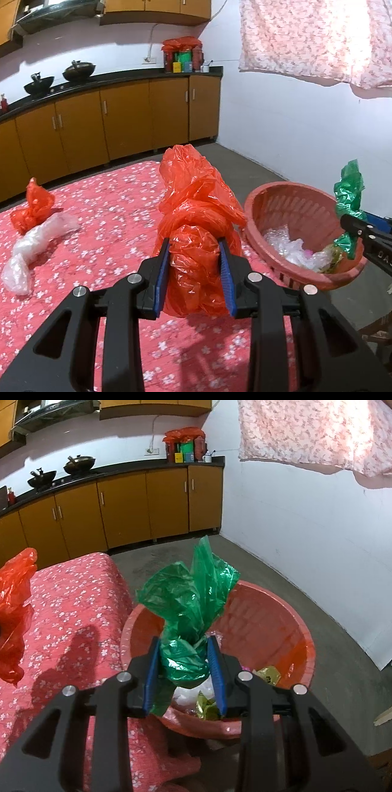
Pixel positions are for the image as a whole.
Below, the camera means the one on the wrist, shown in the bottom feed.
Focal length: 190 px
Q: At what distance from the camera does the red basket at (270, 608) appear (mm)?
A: 322mm
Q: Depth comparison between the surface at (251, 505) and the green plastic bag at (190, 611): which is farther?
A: The surface at (251, 505)
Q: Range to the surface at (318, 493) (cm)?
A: 77.9cm
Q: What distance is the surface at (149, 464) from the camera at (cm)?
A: 162.6cm
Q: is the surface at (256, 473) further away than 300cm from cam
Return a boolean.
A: False
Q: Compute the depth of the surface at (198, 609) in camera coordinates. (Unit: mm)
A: 112mm
